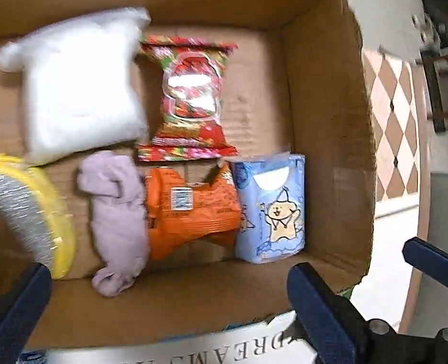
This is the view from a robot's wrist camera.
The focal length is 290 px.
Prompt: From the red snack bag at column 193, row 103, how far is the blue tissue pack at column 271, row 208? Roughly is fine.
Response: roughly 12 centimetres

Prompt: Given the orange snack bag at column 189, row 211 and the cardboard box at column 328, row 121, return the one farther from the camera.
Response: It's the cardboard box.

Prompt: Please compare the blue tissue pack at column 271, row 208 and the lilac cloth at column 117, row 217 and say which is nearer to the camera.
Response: The lilac cloth is nearer.

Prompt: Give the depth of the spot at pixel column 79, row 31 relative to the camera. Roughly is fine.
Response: The camera is 17 centimetres from the spot at pixel column 79, row 31.

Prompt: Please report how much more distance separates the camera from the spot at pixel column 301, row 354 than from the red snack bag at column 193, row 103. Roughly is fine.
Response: The gap is 12 centimetres.

